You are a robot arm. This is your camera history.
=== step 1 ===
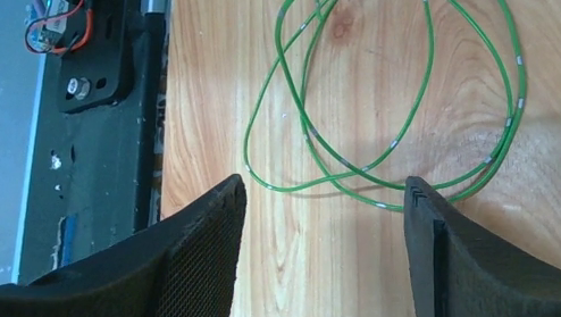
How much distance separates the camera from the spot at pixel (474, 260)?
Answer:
8.1 cm.
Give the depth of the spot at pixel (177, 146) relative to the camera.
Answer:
25.8 cm.
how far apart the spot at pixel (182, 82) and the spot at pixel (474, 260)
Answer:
20.9 cm.
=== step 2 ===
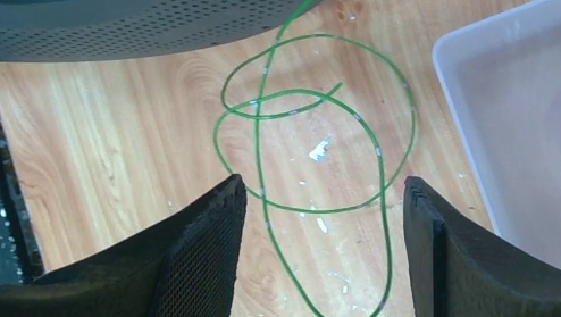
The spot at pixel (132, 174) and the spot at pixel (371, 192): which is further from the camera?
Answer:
The spot at pixel (132, 174).
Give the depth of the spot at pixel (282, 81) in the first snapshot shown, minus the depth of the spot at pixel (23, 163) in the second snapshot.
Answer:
-16.7 cm.
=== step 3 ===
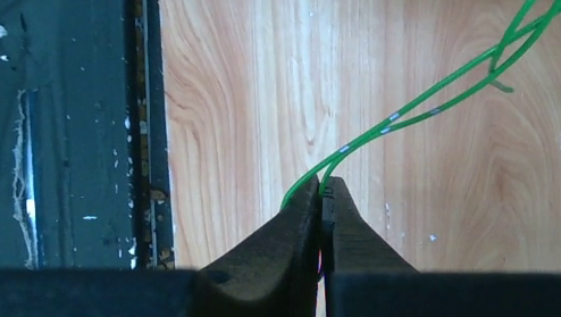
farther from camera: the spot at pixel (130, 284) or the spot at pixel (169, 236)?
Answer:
The spot at pixel (169, 236).
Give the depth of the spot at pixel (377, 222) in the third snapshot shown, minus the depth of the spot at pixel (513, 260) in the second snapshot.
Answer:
15.8 cm.
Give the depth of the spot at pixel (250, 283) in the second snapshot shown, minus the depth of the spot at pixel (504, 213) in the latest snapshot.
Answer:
8.8 cm.
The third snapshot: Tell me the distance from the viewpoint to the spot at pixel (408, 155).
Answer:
23.0 cm.
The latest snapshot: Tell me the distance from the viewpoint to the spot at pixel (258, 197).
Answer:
26.0 cm.
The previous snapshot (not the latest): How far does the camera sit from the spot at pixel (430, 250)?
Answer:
10.2 cm.
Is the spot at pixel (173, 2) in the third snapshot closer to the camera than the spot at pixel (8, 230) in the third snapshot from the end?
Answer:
Yes.
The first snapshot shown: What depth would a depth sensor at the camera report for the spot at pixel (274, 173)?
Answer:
21.1 cm.
